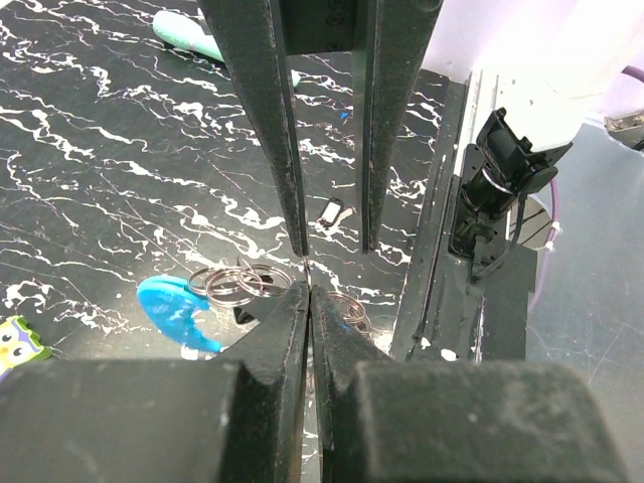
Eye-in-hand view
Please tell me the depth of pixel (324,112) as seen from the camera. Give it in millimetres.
589 mm

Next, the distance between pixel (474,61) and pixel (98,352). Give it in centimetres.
70.9 cm

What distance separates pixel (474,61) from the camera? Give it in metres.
0.676 m

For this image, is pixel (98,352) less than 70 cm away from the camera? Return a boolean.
True

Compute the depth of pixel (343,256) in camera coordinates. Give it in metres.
0.473 m

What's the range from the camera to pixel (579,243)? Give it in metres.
0.536 m

